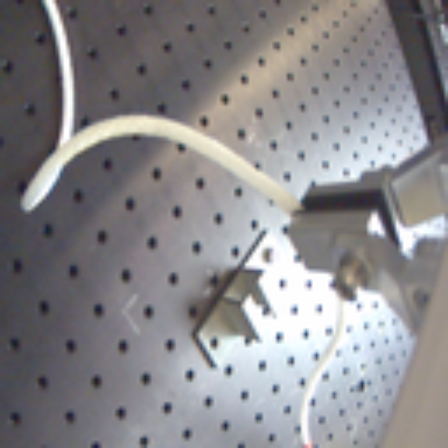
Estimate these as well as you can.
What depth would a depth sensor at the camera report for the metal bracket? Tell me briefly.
The depth is 260 millimeters.

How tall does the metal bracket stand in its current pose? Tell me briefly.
It's 29 millimeters tall.

